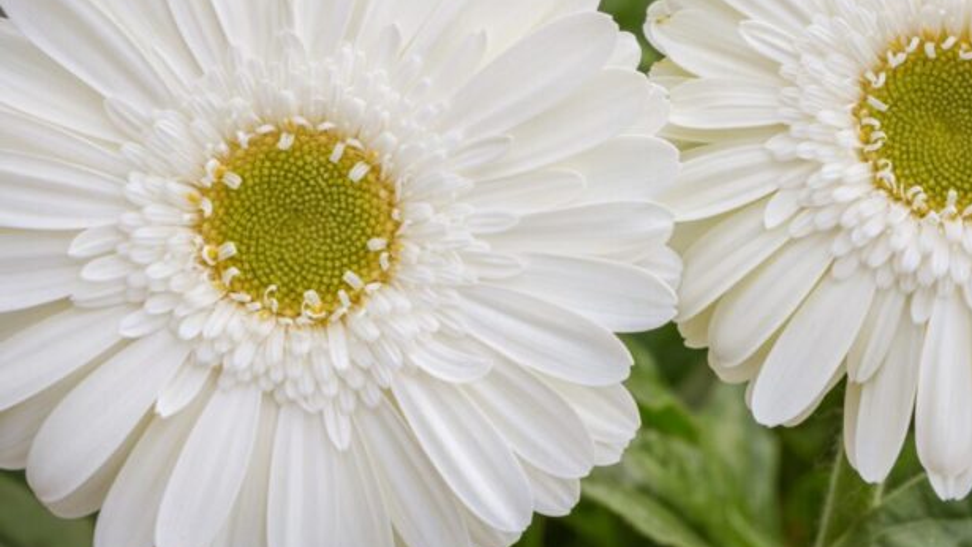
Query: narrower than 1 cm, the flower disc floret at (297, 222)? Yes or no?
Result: No
